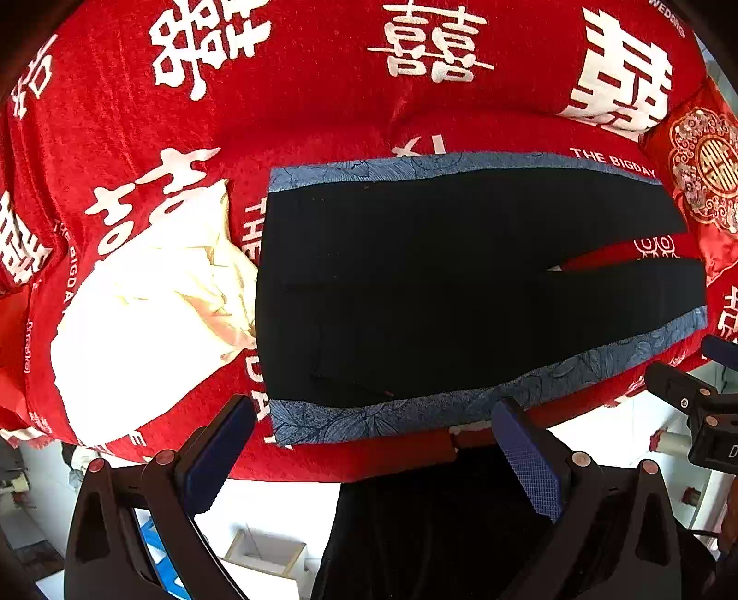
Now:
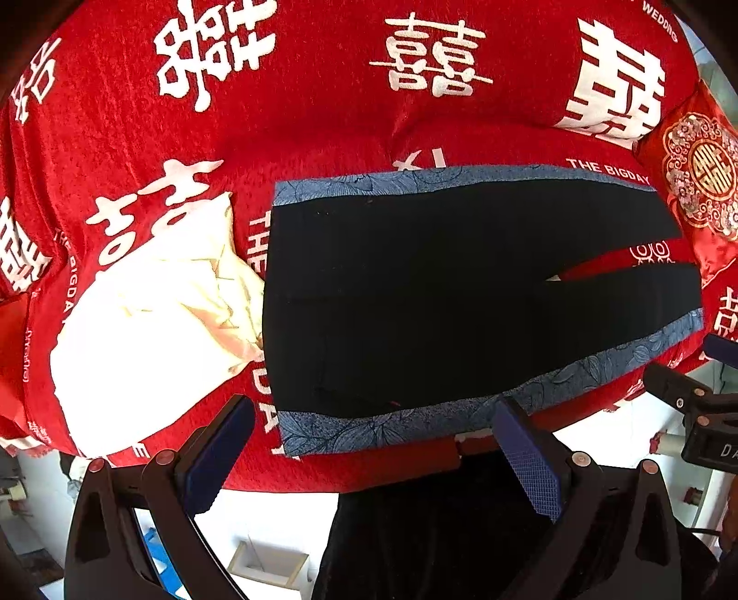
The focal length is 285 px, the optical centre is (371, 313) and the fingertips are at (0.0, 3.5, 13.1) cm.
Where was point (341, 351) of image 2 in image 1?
[334, 338]
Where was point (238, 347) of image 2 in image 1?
[231, 335]
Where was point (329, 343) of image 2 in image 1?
[322, 330]
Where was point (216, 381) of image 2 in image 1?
[209, 369]
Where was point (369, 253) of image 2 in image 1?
[365, 239]
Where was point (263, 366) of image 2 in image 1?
[256, 354]
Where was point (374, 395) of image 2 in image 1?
[370, 382]
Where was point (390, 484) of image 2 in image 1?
[383, 476]
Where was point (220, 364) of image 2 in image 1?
[213, 352]
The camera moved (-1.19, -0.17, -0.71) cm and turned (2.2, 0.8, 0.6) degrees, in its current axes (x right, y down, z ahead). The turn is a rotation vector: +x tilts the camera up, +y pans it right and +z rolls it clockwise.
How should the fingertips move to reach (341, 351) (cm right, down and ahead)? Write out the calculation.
Match in image 1: (334, 338)
Lens distortion: small
With the camera's turn undone = (334, 338) rotated by (-2.2, -0.8, -0.6) degrees = (330, 350)
Disparity in x = 330 − 341 = -11 px
Pixels from centre = 330 − 371 = -41 px
Depth = (focal length × move right − pixels from centre × move ahead) / disparity = (285 × (-1.19) − (-41) × (-0.71)) / (-11) = (-339.15 − 29.11) / (-11) = -368.26 / (-11) = 33.5 cm
Right of the camera = (x − centre x) × depth / focal length = (341 − 371) × 33.5 / 285 = -3.5 cm
Down from the camera = (y − centre y) × depth / focal length = (351 − 313) × 33.5 / 285 = 4.5 cm
Offset = (right, down, depth) − fingertips = (-3.5, 4.5, 33.5) − (0.0, 3.5, 13.1) = (-3.5, 1.0, 20.4) cm
Between the fingers? no
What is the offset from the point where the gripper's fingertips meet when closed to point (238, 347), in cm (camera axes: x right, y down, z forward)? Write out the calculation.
Match in image 1: (231, 335)
Lens distortion: too large to triangulate
Depth ≈ 32.8 cm
Right of the camera ≈ -16.7 cm
Down from the camera ≈ 4.3 cm
Offset = (right, down, depth) − fingertips = (-16.7, 4.3, 32.8) − (0.0, 3.5, 13.1) = (-16.7, 0.8, 19.7) cm
Between the fingers? no
